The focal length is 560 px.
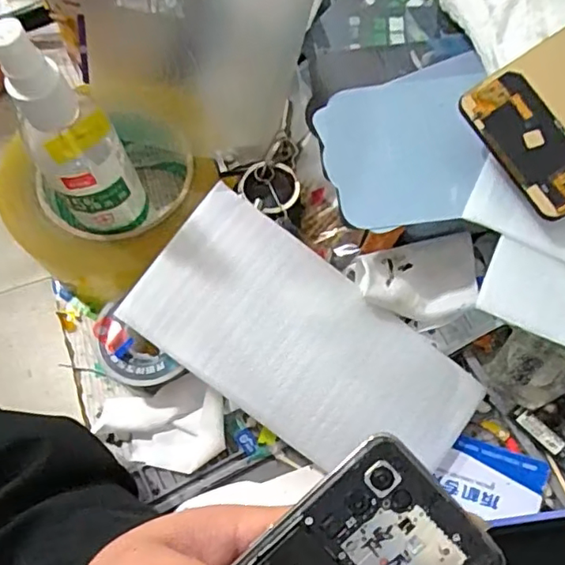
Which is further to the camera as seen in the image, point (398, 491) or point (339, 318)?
point (339, 318)

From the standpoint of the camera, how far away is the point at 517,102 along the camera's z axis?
26.3 cm

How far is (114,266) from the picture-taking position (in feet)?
0.981

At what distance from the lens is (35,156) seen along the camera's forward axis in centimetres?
26.7

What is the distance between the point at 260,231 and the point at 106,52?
136 millimetres

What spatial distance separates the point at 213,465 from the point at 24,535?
96 mm

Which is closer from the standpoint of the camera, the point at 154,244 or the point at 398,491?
the point at 398,491

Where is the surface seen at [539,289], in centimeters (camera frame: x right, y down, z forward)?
(11.4, 0.6, 24.8)

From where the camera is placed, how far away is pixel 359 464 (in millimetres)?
195

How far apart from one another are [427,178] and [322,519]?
162 millimetres

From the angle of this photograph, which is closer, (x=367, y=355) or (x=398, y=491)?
(x=398, y=491)

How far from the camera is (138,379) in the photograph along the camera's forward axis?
0.926ft

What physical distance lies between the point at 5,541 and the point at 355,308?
0.182 metres

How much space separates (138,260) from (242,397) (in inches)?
3.56

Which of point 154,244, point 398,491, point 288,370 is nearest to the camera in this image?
point 398,491

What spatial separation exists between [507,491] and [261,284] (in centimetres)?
15.9

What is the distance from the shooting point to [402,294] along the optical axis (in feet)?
0.916

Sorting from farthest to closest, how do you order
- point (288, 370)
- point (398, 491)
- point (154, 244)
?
point (154, 244) → point (288, 370) → point (398, 491)

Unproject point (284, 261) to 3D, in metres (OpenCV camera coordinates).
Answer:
(0.002, -0.007, 0.284)

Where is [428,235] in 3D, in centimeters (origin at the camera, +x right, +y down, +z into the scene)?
(7.7, -2.1, 30.1)

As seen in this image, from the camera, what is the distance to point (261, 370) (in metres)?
0.267

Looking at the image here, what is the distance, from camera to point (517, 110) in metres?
0.263

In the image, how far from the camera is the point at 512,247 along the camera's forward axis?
255 mm
